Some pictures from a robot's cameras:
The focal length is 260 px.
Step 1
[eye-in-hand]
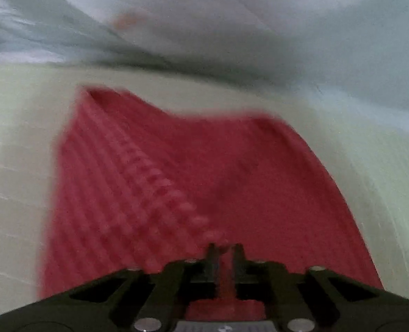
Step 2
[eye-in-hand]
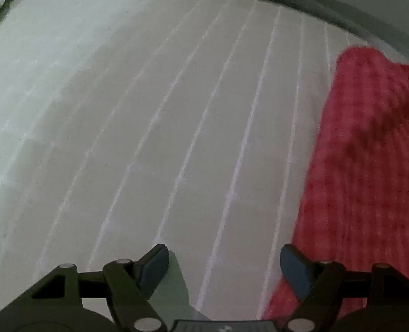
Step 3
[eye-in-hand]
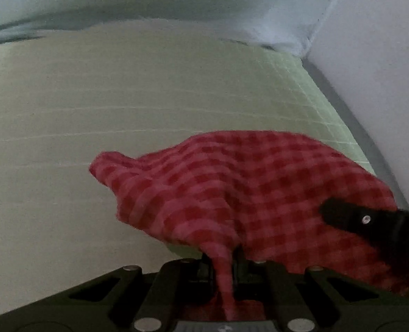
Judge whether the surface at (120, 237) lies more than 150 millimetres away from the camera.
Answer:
yes
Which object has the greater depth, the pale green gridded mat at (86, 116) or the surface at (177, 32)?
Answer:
the surface at (177, 32)
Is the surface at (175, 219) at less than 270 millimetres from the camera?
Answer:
yes
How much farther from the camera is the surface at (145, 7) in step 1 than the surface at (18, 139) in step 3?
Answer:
167 millimetres
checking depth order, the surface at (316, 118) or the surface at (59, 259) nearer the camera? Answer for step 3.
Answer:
the surface at (59, 259)
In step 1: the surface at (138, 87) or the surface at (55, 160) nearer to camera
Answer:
the surface at (55, 160)
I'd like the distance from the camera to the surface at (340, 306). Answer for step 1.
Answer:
59 millimetres
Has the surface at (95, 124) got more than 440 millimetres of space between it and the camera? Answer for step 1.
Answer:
no
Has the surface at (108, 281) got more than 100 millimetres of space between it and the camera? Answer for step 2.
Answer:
no
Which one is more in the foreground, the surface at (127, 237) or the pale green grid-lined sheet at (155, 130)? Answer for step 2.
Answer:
the surface at (127, 237)
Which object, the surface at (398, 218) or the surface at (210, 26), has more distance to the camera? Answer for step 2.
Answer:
the surface at (210, 26)
